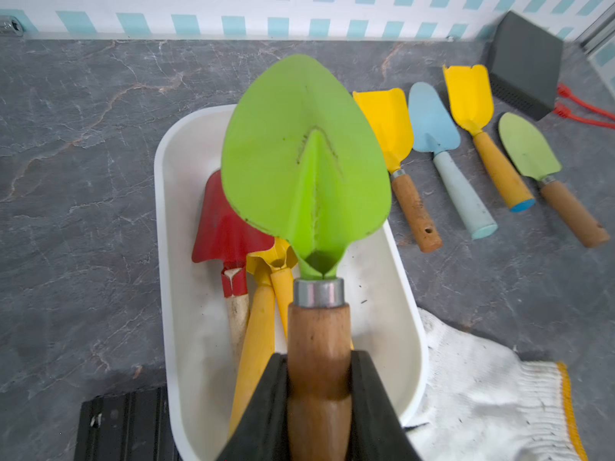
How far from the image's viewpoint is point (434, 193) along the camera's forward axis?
0.296m

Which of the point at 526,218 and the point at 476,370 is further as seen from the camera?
the point at 526,218

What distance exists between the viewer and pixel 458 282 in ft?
0.870

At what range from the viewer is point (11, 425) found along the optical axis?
187 mm

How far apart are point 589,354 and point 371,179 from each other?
349 millimetres

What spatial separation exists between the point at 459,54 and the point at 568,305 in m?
0.353

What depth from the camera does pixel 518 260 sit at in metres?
0.285

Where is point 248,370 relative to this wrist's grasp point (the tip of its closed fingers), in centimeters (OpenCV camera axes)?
(-4.1, 3.7, 7.4)

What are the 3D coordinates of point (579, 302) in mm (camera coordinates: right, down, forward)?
(305, 75, 279)

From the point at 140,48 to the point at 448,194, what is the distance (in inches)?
15.45

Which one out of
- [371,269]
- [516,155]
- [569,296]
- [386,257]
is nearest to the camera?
[386,257]

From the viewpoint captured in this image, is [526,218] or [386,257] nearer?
[386,257]

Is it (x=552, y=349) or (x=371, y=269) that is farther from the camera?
(x=552, y=349)

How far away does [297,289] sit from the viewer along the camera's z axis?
8.1cm

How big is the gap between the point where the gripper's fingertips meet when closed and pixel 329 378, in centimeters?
2.7

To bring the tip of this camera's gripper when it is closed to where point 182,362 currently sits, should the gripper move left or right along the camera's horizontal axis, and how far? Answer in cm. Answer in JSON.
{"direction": "left", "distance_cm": 7.9}

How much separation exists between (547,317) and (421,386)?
0.209 m

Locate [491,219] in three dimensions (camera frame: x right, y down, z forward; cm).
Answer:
(18.2, -1.0, 24.9)

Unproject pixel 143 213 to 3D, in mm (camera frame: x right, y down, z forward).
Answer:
(-150, -15, 243)

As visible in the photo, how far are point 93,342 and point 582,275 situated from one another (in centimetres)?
49.4

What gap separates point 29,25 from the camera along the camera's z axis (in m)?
0.305

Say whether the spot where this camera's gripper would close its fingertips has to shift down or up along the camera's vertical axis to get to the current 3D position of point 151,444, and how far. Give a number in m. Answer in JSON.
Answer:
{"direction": "down", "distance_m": 0.084}

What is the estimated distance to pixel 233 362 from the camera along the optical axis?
214 millimetres

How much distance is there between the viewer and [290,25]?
1.180 feet

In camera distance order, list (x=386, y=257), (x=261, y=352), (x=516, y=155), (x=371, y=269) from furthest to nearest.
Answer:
(x=516, y=155)
(x=371, y=269)
(x=386, y=257)
(x=261, y=352)

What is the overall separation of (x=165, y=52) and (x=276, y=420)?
37.2 centimetres

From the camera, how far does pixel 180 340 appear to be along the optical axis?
0.166 m
